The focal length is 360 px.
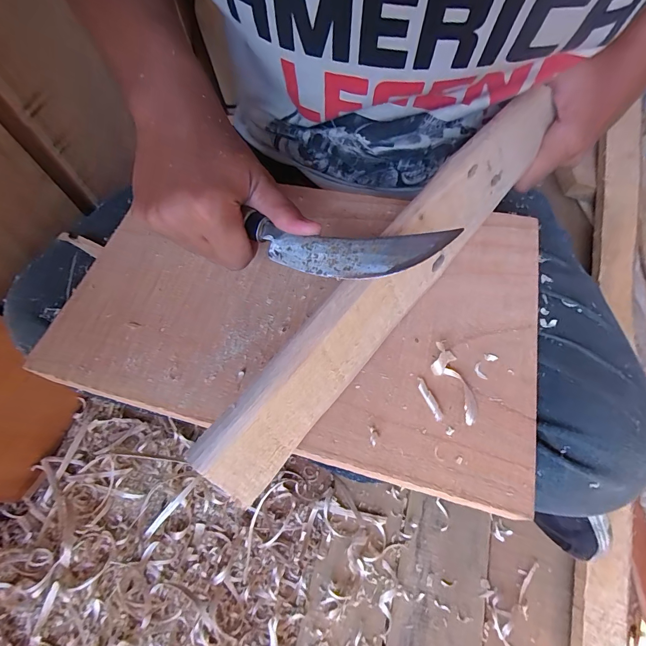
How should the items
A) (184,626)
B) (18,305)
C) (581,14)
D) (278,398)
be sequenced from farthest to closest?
(184,626) > (18,305) > (581,14) > (278,398)

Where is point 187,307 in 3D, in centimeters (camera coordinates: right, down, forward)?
(-9.9, -1.1, 26.4)

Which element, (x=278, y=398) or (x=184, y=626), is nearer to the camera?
(x=278, y=398)

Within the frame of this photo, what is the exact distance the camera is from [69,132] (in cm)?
37.0

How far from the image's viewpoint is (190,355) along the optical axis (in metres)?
0.24

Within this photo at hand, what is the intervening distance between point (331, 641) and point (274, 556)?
0.09 metres

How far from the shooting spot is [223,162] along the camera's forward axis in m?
0.21

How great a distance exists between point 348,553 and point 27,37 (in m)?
0.58

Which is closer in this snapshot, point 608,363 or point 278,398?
point 278,398

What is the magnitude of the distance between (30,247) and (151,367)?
0.810 ft

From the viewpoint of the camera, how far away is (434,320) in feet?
0.79

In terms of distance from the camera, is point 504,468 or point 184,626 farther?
point 184,626

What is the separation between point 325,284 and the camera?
25.9 centimetres

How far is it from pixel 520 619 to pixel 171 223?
0.48 m

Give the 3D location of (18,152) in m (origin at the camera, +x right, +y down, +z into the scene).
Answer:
(-0.282, -0.157, 0.335)

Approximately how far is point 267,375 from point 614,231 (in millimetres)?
508

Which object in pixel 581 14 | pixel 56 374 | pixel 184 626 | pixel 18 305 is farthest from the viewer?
pixel 184 626

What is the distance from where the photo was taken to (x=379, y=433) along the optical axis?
209 millimetres

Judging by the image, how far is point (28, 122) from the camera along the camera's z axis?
33.2cm

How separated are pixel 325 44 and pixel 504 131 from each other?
0.445 ft

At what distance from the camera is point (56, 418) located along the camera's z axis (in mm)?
432

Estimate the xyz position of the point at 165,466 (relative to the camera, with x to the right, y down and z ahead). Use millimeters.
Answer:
(-188, 171, 432)

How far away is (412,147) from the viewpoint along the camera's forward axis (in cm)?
29.6
